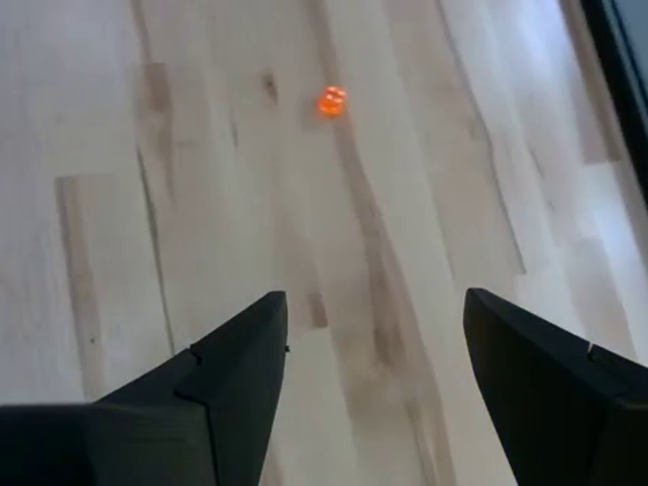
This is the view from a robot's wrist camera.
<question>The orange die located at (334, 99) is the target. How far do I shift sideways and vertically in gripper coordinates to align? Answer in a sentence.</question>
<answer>Move 18 mm to the left and 42 mm up.</answer>
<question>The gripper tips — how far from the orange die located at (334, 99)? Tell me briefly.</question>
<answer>Looks like 202 mm.</answer>
